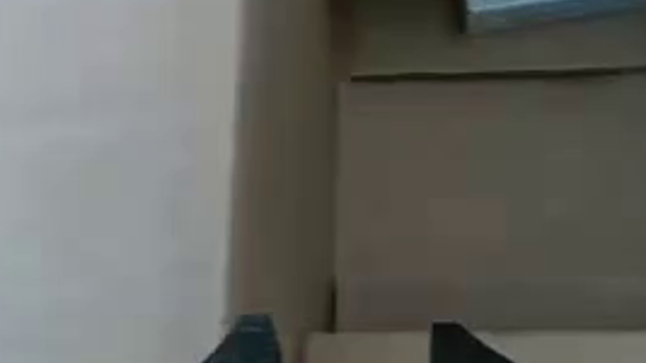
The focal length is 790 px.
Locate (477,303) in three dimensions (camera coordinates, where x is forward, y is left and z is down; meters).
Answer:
(0.261, -0.051, 0.041)

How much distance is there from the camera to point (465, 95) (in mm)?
281

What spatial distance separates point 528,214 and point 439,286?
1.53 inches

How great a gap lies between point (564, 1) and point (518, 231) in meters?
0.079

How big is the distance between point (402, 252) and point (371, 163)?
0.111 ft

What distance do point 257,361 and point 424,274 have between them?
0.182m

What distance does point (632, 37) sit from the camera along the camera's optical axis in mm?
277

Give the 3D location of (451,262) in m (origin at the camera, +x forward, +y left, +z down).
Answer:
(0.267, -0.043, 0.028)

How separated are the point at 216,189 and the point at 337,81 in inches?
6.18

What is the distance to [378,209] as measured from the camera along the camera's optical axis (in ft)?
0.900

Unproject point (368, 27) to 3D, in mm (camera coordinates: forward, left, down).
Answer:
(289, -16, -56)

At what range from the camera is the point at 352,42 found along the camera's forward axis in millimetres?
288

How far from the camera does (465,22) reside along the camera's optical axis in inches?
10.96

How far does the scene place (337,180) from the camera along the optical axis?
0.907 feet

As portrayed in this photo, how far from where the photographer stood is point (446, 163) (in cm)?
27.6

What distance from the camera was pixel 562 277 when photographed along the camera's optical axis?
0.855 ft

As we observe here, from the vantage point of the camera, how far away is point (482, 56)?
283 millimetres
